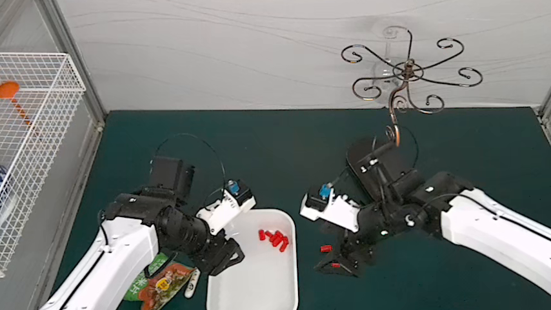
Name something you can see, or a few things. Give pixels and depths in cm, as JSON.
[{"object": "orange spoon in basket", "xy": [9, 89], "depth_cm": 80.9}]
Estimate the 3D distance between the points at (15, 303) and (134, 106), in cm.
55.0
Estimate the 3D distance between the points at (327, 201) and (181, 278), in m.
0.38
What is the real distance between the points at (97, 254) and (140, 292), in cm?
37.4
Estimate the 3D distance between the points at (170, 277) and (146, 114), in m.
0.54
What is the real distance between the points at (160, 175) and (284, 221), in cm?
34.5
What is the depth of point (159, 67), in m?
1.16
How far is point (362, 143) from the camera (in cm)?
117.4
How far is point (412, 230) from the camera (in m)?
0.63
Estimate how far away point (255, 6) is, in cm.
103.3
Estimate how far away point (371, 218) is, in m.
0.74
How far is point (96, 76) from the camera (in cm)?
117.0
